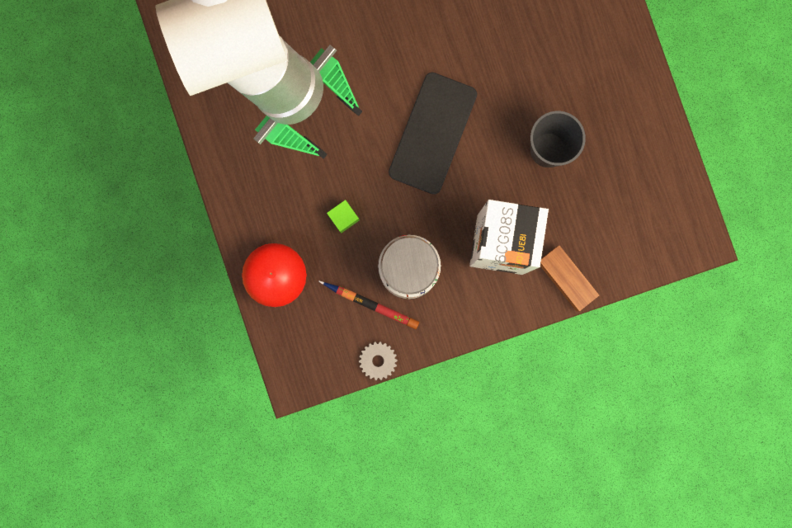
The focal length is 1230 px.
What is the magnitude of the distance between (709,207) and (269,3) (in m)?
0.65

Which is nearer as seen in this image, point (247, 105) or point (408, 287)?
point (408, 287)

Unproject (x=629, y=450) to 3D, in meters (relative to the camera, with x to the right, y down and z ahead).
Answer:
(0.428, 0.342, 2.261)

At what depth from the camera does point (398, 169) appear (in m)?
1.65

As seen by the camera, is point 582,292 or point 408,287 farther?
point 582,292

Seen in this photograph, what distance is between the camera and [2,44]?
2302mm

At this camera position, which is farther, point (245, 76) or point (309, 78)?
point (309, 78)

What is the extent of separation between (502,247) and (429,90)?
12.09 inches

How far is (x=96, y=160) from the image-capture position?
7.513ft

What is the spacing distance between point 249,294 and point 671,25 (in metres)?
1.11

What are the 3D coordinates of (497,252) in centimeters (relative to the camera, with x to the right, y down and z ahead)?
(11.9, -1.3, 144.4)

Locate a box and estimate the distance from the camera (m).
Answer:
(509, 238), 1.445 m

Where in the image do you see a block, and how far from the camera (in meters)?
(568, 279), 1.618 meters

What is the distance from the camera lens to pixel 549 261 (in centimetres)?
162.0

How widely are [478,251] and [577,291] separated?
0.19 m

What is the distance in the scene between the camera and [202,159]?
1.65m

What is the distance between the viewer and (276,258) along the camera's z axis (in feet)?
5.16

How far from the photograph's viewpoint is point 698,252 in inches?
64.83

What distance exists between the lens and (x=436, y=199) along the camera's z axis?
165.1cm
